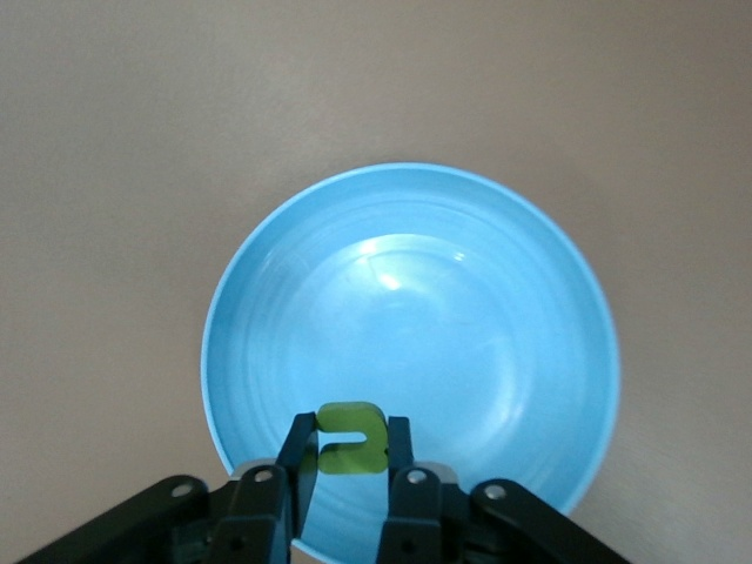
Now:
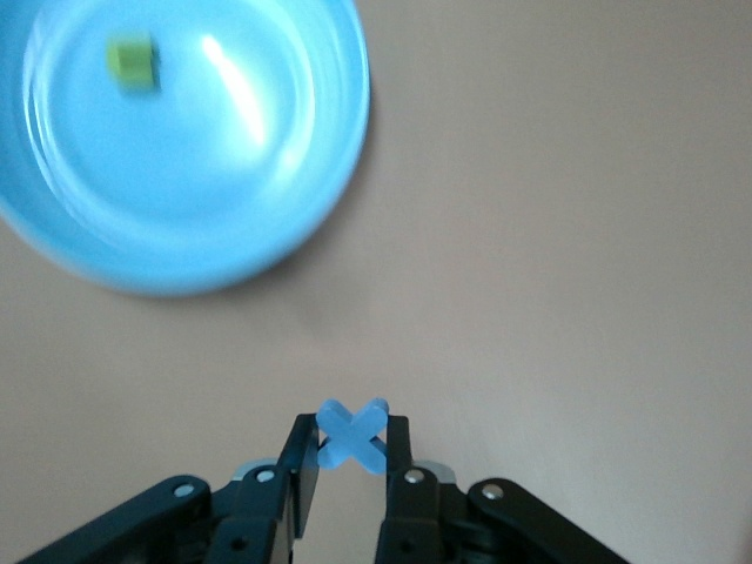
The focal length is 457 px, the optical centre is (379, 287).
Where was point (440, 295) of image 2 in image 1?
[705, 516]
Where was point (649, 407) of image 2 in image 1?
out of view
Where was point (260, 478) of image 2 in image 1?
on the gripper
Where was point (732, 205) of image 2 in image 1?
out of view
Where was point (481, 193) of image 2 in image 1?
[729, 398]
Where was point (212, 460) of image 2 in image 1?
out of view
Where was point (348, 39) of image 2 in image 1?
[573, 279]
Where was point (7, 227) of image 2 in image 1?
hidden
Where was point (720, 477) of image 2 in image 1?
out of view
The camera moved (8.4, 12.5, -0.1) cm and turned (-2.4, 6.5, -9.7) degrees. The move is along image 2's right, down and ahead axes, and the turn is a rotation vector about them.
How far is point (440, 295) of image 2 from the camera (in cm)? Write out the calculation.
Match in image 1: (705, 516)
Lens distortion: small
Without the rotation = (705, 516) rotated by (2.4, -6.5, 9.7) degrees = (590, 522)
Parallax in y = 522 - 295 = 227 px
Pixels from centre = 522 - 287 = 235 px
Depth = (focal length * move down - pixels from centre * move ahead) / parallax = (457 * 12.5 - 235 * (-0.1)) / 227 = (5712.5 - (-23.5)) / 227 = 5736 / 227 = 25.3 cm
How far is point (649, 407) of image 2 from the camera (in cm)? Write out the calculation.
Match in image 1: out of view, so can't triangulate
Estimated depth: about 25.7 cm
